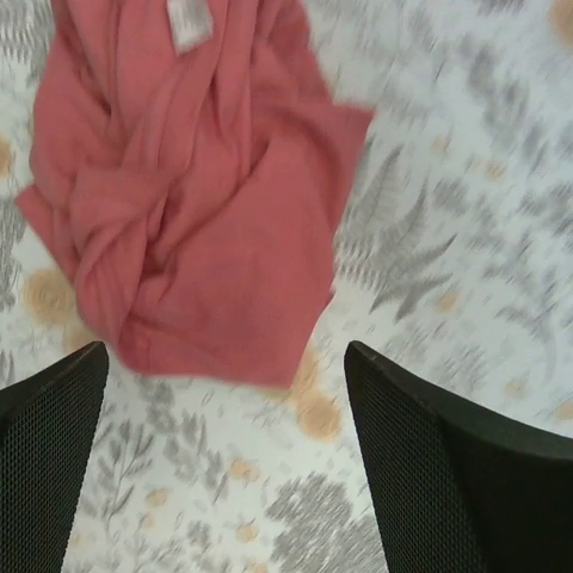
Looking at the gripper, is the white label near (x=190, y=17) off to its left or its right? left
Does the TCP fall short of the white label near (x=190, y=17) after 10 centimeters along its heading? yes
